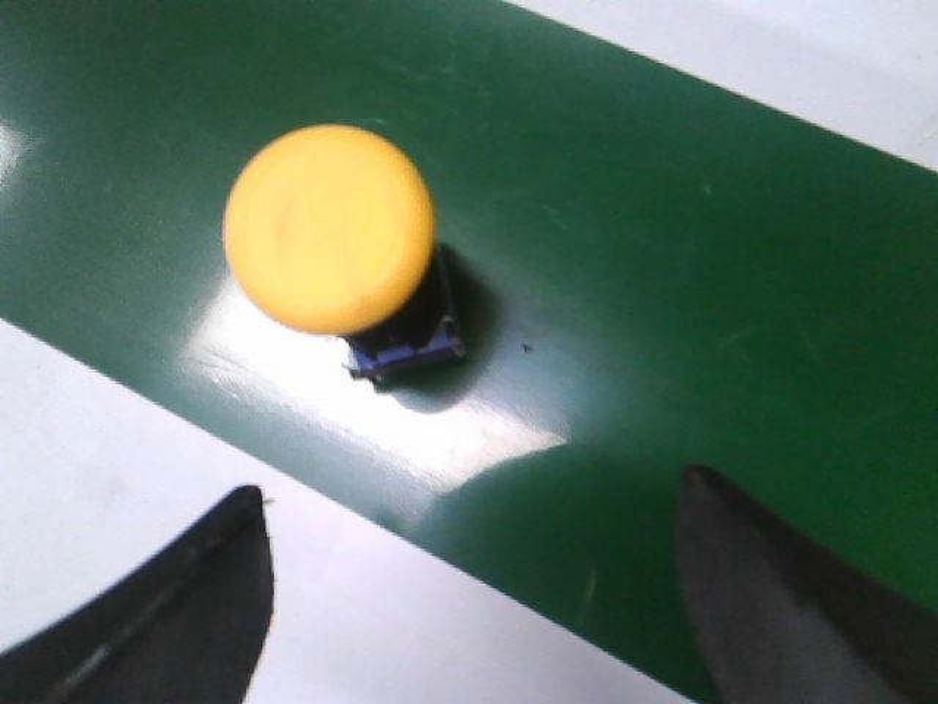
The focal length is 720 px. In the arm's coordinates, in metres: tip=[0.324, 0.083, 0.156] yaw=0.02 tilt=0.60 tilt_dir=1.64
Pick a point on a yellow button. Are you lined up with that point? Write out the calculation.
Yellow button: pixel (330, 226)
Where the gripper would land if lowered vertically: (490, 524)
Offset right in the image ≈ -0.026 m
Offset up in the image ≈ 0.054 m
Image right, in the arm's axes = (cos(yaw), sin(yaw)) = (cos(0.02), sin(0.02)) = (1.000, 0.020)
Image up, in the arm's axes = (-sin(yaw), cos(yaw)) = (-0.020, 1.000)
Move = offset right × image right + offset up × image up = -0.026 × (1.000, 0.020) + 0.054 × (-0.020, 1.000) = (-0.027, 0.053) m
Target = tip + move = (0.324, 0.083) + (-0.027, 0.053) = (0.297, 0.136) m
Length of the move = √((-0.027)² + 0.053²) = 0.059 m
Lined up (within 0.02 m)? 0.059 ≥ 0.02, so no
